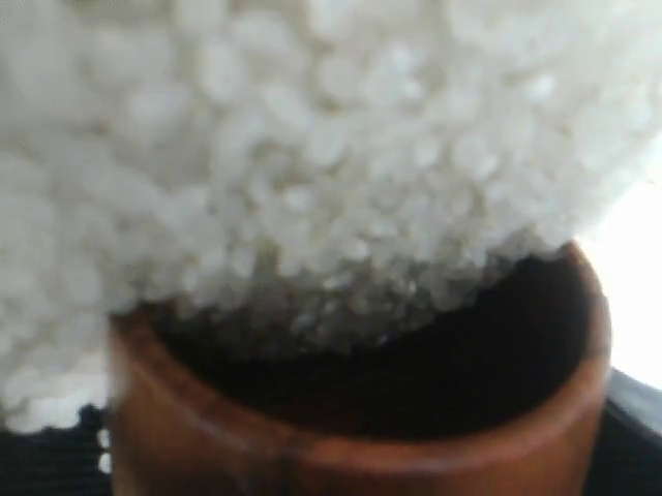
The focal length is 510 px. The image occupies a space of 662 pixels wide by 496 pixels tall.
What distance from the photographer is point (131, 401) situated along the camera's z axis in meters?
0.067

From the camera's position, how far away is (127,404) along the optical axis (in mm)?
68

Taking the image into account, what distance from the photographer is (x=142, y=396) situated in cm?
6.5

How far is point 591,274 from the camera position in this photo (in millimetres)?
85

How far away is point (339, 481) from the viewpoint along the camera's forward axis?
0.055 m
